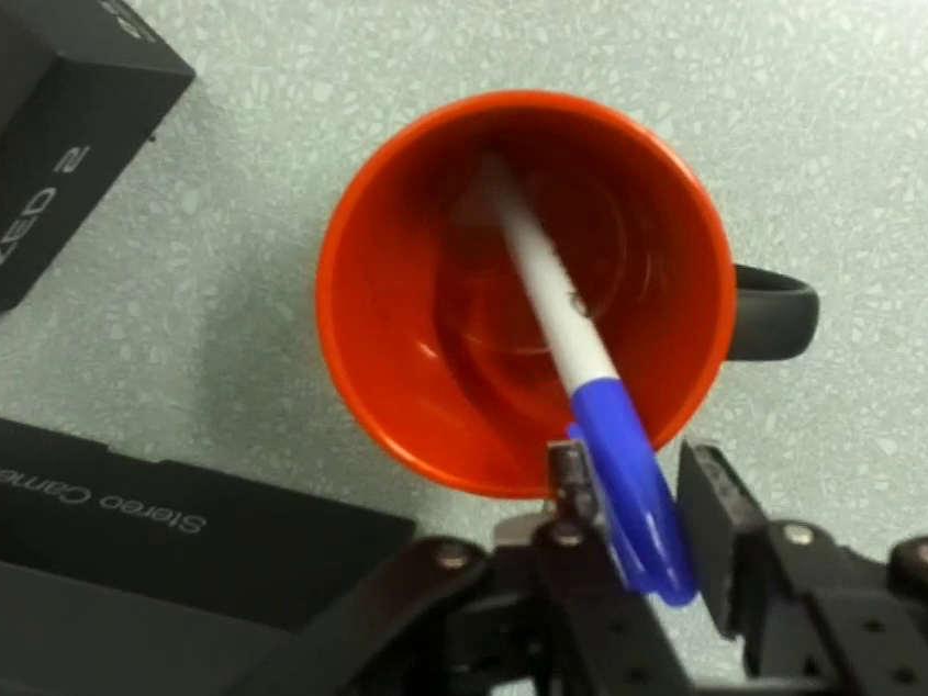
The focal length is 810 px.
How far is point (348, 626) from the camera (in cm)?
10.4
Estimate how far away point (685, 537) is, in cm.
16.2
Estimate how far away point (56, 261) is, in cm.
26.2
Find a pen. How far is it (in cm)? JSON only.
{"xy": [562, 320], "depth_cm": 18.6}
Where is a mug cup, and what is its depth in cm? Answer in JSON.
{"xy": [394, 320], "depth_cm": 20.9}
